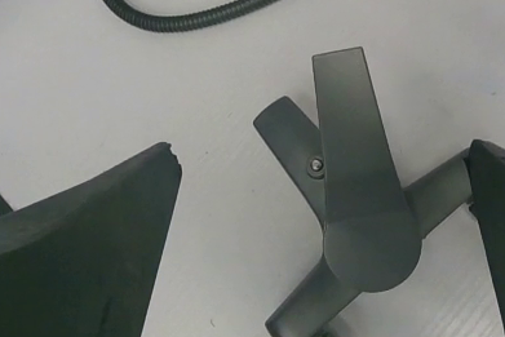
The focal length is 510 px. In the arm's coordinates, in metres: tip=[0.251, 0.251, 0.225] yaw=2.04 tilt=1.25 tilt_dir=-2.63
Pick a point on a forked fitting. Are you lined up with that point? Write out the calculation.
Forked fitting: pixel (359, 191)
Where the gripper would land if it went straight down: (359, 208)
Offset right in the picture: about 0.001 m
Offset up in the picture: about 0.008 m
Picture right, in the arm's axes = (cos(yaw), sin(yaw)) = (cos(2.04), sin(2.04)) = (-0.452, 0.892)
Picture up, in the arm's axes = (-sin(yaw), cos(yaw)) = (-0.892, -0.452)
Move = offset right * picture right + offset up * picture up = 0.001 * (-0.452, 0.892) + 0.008 * (-0.892, -0.452) = (-0.008, -0.003) m
Goal = tip + move = (0.251, 0.251) + (-0.008, -0.003) = (0.243, 0.248) m
Distance to move = sqrt((-0.008)^2 + (-0.003)^2) = 0.009 m
Lined up (within 0.02 m)? 0.009 < 0.02, so yes
